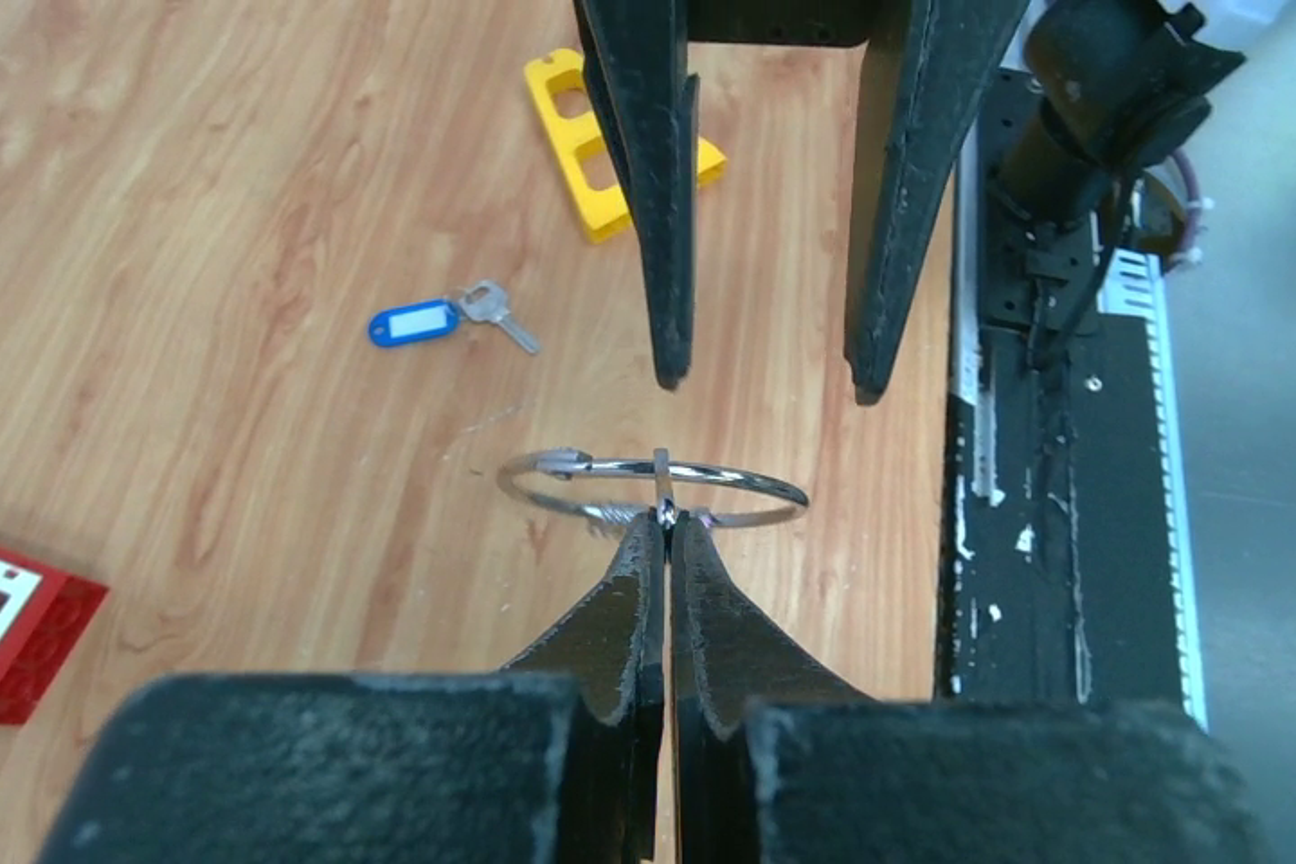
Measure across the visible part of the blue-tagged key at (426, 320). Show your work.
Actual span: about 4.7 cm
Opposite edges: (370, 332), (458, 314)
Apparent span = sqrt((458 - 370)^2 + (332 - 314)^2) = 90 px
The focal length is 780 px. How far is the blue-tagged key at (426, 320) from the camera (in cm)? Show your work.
Depth = focal length * actual span / apparent span = 780 * 4.7 / 90 = 40.7 cm
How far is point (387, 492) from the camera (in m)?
0.386
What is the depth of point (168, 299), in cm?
41.1
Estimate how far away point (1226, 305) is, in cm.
47.6
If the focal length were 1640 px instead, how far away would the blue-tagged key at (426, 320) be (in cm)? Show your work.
Depth = focal length * actual span / apparent span = 1640 * 4.7 / 90 = 85.6 cm
